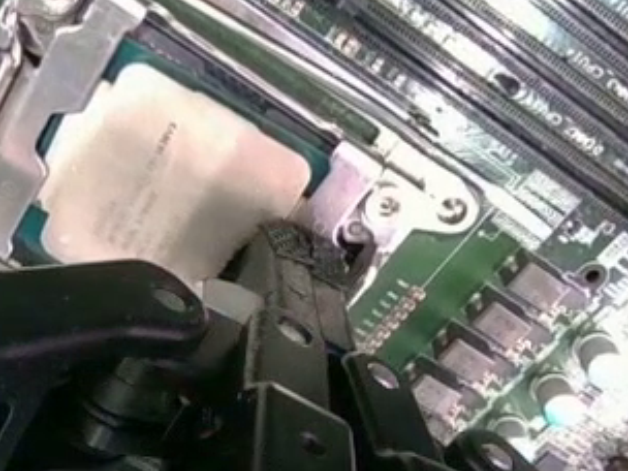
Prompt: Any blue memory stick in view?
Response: No.

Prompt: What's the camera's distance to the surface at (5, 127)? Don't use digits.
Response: Six inches.

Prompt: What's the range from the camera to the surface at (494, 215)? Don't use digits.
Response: Six inches.

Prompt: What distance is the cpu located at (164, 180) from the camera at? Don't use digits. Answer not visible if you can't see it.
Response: Six inches.

